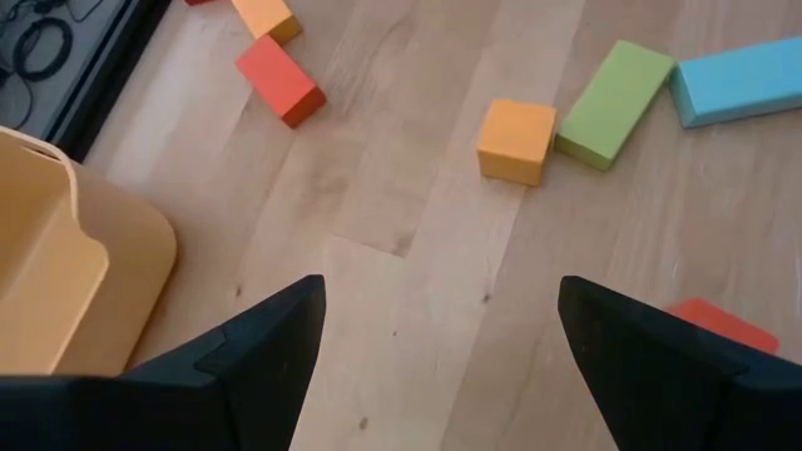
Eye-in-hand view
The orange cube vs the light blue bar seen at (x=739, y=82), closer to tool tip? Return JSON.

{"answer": "orange cube"}

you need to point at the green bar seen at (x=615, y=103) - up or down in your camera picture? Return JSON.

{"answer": "up"}

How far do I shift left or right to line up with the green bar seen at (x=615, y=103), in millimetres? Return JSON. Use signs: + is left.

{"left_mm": -90}

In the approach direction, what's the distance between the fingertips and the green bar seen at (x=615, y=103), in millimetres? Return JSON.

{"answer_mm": 105}

